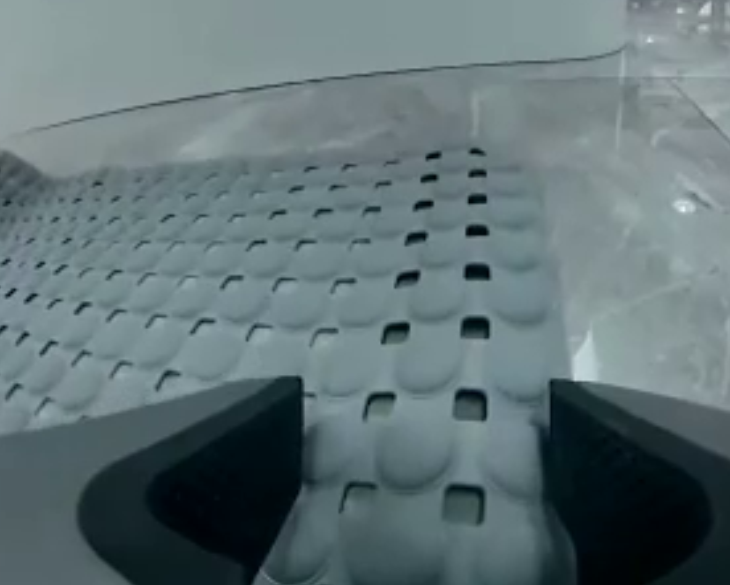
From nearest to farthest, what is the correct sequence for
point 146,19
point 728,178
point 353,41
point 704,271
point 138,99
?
point 704,271 < point 728,178 < point 353,41 < point 146,19 < point 138,99

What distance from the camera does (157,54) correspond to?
476 millimetres

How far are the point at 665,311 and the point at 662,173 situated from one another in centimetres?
10.3

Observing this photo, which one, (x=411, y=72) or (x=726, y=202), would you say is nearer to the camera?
(x=726, y=202)

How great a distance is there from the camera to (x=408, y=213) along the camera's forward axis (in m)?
0.147

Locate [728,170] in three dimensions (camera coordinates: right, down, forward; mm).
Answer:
(205, -57, 165)

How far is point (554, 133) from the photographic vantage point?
0.765 ft

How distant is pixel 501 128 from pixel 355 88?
0.643 ft

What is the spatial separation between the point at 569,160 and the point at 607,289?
10.5 cm

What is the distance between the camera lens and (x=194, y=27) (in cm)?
42.9

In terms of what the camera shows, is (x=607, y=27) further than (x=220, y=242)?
Yes

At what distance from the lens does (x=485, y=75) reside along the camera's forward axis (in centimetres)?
33.9

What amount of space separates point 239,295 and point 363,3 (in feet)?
1.193

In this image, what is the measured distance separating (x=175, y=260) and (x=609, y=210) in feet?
0.645

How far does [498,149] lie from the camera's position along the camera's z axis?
0.759 ft

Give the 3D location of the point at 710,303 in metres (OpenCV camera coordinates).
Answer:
(0.128, 0.012, 0.122)

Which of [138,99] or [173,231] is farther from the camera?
[138,99]

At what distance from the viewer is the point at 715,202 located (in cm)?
15.2

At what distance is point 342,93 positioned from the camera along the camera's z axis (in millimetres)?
377

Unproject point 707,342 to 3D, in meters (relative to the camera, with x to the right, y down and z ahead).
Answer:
(0.116, 0.025, 0.113)

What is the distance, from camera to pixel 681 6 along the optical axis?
49.0 centimetres

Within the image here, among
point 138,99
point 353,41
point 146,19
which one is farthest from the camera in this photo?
point 138,99

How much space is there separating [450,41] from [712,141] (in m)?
0.274
